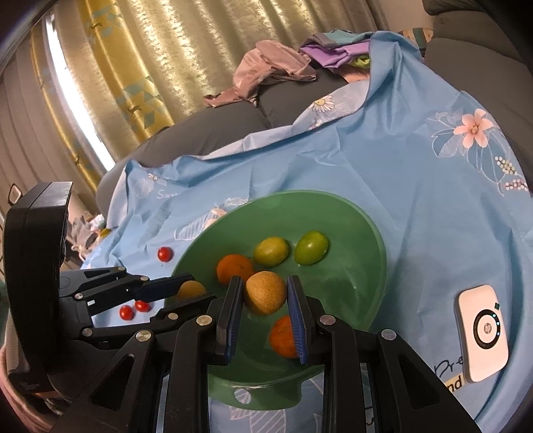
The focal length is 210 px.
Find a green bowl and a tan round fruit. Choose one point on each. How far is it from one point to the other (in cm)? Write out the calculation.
Green bowl: at (376, 233), depth ≈ 14.1 cm
Tan round fruit: at (265, 293), depth ≈ 10.5 cm
Offset in the image plane ≈ 9.1 cm
Depth offset = 14.1 − 10.5 = 3.6 cm
Straight-line distance = √(offset in the image plane² + depth offset²) = √(9.1² + 3.6²) = 9.8 cm
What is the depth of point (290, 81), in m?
0.491
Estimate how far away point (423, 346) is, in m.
0.120
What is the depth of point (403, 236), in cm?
21.3
